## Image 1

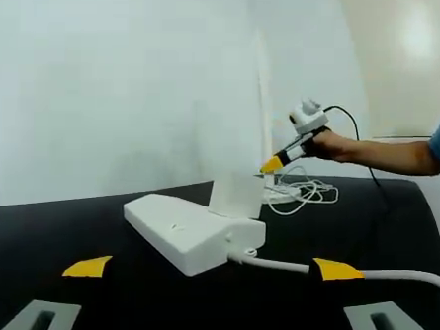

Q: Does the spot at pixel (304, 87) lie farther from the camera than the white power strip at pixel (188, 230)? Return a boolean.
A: True
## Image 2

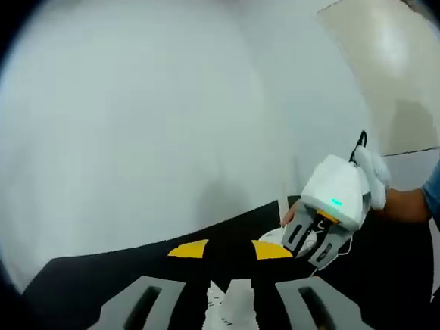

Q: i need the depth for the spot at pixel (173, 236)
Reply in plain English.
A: Somewhere near 536mm.
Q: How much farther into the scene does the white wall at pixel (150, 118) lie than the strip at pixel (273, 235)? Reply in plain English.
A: The white wall at pixel (150, 118) is 167mm farther back.
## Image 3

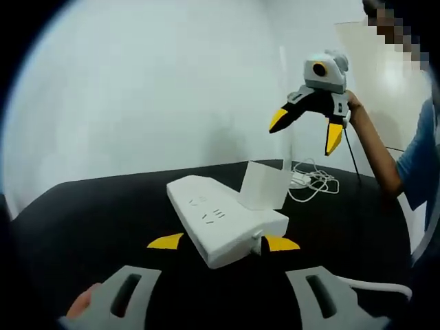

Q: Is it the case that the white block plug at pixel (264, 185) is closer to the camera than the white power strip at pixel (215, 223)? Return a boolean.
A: False
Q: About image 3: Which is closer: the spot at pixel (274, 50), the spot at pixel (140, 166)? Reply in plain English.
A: The spot at pixel (140, 166), by the look of it.
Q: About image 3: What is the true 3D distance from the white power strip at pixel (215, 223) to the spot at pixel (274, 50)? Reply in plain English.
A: Around 1068mm.
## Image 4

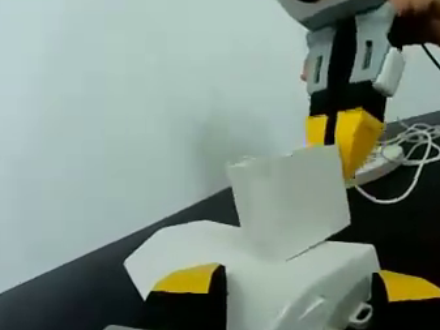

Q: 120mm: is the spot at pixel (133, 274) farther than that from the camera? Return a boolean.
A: True
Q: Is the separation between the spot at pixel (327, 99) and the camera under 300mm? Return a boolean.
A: True
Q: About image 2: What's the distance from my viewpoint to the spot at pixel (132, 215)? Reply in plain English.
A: Roughly 479mm from the viewpoint.
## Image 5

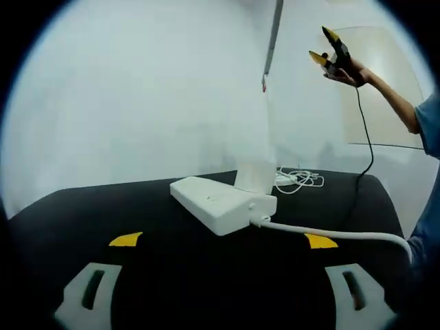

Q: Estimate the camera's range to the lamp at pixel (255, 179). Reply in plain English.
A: Somewhere near 214mm.
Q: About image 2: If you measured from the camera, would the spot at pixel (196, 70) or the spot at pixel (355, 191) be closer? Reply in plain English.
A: The spot at pixel (355, 191) is nearer.
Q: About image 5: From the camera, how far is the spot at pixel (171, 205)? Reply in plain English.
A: It's roughly 253mm from the lens.
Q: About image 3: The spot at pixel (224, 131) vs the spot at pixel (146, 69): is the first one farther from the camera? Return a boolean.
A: True
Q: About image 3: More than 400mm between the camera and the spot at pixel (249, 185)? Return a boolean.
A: False
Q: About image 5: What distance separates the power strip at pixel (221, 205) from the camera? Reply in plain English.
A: About 168mm from the camera.
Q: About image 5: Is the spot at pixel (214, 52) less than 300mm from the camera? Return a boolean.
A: False
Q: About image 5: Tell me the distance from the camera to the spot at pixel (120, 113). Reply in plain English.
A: The camera is 432mm from the spot at pixel (120, 113).
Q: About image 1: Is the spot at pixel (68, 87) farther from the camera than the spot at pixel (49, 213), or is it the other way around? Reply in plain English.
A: That's the spot at pixel (68, 87).
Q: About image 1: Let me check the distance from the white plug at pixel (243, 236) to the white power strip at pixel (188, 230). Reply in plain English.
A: About 55mm apart.
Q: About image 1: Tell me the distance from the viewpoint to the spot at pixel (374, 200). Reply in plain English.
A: Estimated at 342mm.
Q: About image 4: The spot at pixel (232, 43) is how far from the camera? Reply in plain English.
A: Somewhere near 667mm.
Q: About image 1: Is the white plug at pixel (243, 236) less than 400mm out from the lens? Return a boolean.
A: True
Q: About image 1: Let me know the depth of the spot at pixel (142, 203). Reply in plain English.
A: About 299mm from the camera.
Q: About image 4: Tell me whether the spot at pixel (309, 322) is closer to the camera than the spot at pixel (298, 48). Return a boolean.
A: True
